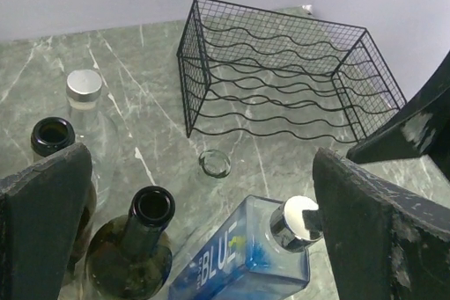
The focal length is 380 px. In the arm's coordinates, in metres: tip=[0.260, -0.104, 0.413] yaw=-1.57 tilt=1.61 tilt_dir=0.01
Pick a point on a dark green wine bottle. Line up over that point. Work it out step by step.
Dark green wine bottle: at (129, 255)
Going straight down, the gripper lands at: (123, 296)
Error right in the image ≈ -0.003 m
Error up in the image ≈ 0.020 m
Image right, in the arm's axes = (cos(yaw), sin(yaw)) = (cos(-1.57), sin(-1.57)) = (0.001, -1.000)
Image up, in the arm's axes = (-sin(yaw), cos(yaw)) = (1.000, 0.001)
Move = error right * image right + error up * image up = -0.003 * (0.001, -1.000) + 0.020 * (1.000, 0.001) = (0.020, 0.003) m
Target = tip + move = (0.260, -0.104) + (0.020, 0.003) = (0.280, -0.101) m
Length of the move = sqrt(0.020^2 + 0.003^2) = 0.02022 m
Lined up to begin with (within 0.02 m)? 0.02022 >= 0.02, so no
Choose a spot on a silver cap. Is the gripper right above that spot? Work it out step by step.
Silver cap: at (295, 217)
Going straight down, the gripper lands at: (123, 296)
Error right in the image ≈ 0.093 m
Error up in the image ≈ 0.028 m
Image right, in the arm's axes = (cos(yaw), sin(yaw)) = (cos(-1.57), sin(-1.57)) = (0.001, -1.000)
Image up, in the arm's axes = (-sin(yaw), cos(yaw)) = (1.000, 0.001)
Move = error right * image right + error up * image up = 0.093 * (0.001, -1.000) + 0.028 * (1.000, 0.001) = (0.028, -0.093) m
Target = tip + move = (0.260, -0.104) + (0.028, -0.093) = (0.288, -0.197) m
Length of the move = sqrt(0.028^2 + (-0.093)^2) = 0.097 m
Lined up (within 0.02 m)? 0.097 >= 0.02, so no
